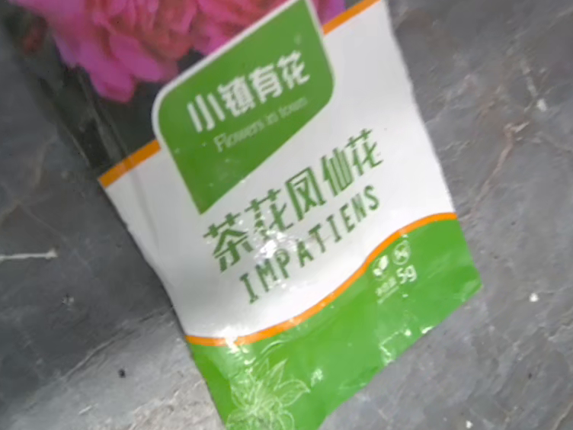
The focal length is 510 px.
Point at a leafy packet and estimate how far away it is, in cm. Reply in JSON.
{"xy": [198, 21], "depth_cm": 13.6}
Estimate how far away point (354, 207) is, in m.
0.169
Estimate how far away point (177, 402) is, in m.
0.143
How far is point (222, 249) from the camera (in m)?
0.146
